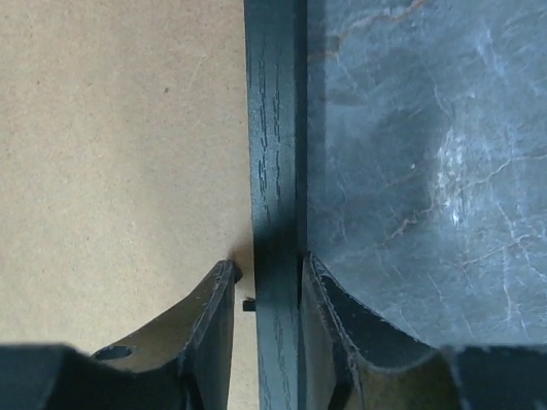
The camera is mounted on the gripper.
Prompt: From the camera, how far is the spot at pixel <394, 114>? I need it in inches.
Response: That's 5.2 inches.

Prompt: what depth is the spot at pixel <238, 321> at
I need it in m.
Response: Its depth is about 0.159 meters.

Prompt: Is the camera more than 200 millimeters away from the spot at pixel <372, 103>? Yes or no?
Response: no

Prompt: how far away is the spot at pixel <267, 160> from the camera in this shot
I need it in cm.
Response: Around 13.7 centimeters.

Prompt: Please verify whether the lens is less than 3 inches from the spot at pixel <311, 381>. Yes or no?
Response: no

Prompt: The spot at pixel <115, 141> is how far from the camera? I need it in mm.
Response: Estimated at 149 millimeters.

